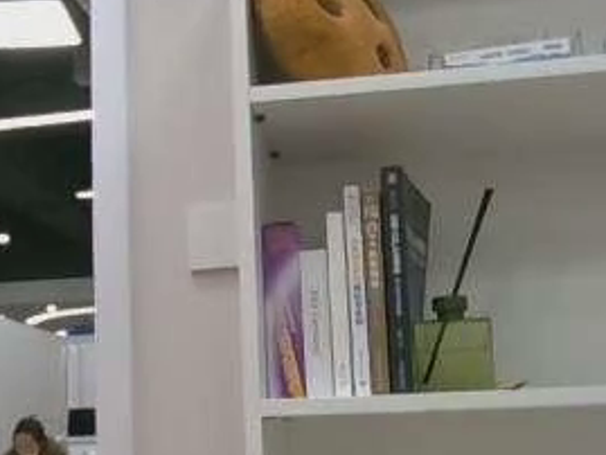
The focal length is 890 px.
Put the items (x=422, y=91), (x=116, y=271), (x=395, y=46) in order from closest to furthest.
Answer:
(x=422, y=91) < (x=395, y=46) < (x=116, y=271)

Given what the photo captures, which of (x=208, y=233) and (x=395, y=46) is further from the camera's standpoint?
(x=208, y=233)

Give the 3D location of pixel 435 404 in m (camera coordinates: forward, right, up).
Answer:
(0.912, 0.135, -0.183)

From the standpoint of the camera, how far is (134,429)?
1173 mm

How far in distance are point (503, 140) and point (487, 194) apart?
0.11 metres

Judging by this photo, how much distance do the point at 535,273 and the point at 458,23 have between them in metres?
0.35

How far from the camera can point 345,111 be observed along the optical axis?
1042 mm

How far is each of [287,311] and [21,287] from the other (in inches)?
232.60

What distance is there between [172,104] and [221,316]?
0.31 m

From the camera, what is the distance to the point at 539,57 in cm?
107.1

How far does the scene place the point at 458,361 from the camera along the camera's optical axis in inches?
40.49

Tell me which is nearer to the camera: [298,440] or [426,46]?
[298,440]

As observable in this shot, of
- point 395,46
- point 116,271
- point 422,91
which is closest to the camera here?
point 422,91

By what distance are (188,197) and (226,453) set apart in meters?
0.36

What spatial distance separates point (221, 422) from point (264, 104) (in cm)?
43.3

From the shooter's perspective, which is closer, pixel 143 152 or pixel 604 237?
pixel 604 237

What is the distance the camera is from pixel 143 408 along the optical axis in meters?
1.18

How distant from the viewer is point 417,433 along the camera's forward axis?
1.13 meters

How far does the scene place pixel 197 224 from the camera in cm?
122.6

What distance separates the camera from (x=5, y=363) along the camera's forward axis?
574.3 centimetres

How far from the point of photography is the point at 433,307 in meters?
1.05

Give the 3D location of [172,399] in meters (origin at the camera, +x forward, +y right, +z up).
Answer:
(1.179, -0.179, -0.235)

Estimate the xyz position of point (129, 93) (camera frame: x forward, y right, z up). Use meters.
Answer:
(1.279, -0.250, 0.190)
